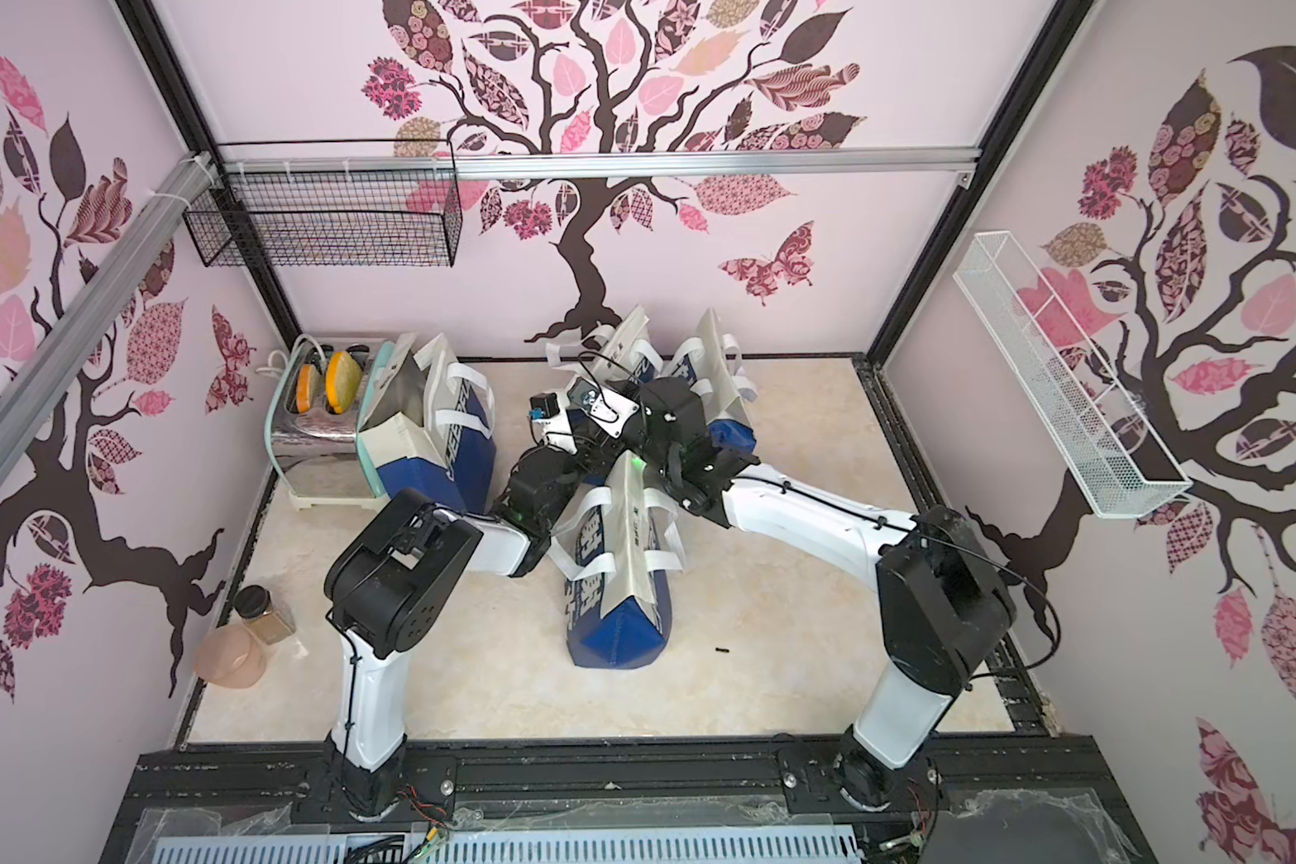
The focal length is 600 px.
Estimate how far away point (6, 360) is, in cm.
60.5
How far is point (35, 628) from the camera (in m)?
0.64
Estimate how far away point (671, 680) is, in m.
0.84
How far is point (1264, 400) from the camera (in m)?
0.58
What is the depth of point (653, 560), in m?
0.70
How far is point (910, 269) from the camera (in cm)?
111.1
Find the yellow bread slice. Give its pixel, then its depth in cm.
(343, 373), 94.9 cm
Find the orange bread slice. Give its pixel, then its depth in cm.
(308, 384), 92.7 cm
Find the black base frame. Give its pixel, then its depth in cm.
(999, 809), 73.5 cm
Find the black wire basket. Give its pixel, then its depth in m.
(285, 204), 0.961 m
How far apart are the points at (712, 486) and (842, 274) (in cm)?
70.1
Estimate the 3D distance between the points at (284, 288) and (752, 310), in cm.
89.9
